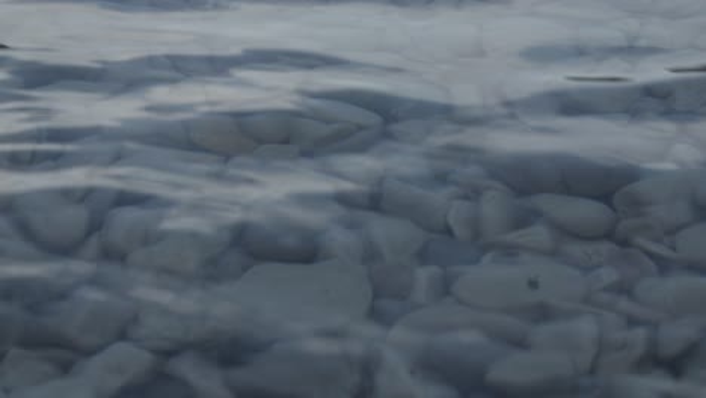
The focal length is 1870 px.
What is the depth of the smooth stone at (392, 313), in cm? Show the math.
Endpoints: (373, 303), (418, 307)
Real size ≈ 3.1 cm
Apparent size = √((418 − 373)² + (307 − 303)²) = 45 px
Depth = focal length × real size ÷ apparent size = 1870 × 3.1 ÷ 45 = 128.8 cm
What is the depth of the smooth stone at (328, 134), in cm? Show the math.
Endpoints: (292, 123), (358, 130)
Real size ≈ 5.2 cm
Apparent size = √((358 − 292)² + (130 − 123)²) = 66 px
Depth = focal length × real size ÷ apparent size = 1870 × 5.2 ÷ 66 = 147.3 cm
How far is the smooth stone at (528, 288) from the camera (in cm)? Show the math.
Endpoints: (451, 290), (587, 282)
Real size ≈ 9.2 cm
Apparent size = √((587 − 451)² + (290 − 282)²) = 136 px
Depth = focal length × real size ÷ apparent size = 1870 × 9.2 ÷ 136 = 126.5 cm
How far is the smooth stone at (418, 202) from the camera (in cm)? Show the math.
Endpoints: (379, 192), (447, 217)
Real size ≈ 5.2 cm
Apparent size = √((447 − 379)² + (217 − 192)²) = 72 px
Depth = focal length × real size ÷ apparent size = 1870 × 5.2 ÷ 72 = 135.1 cm
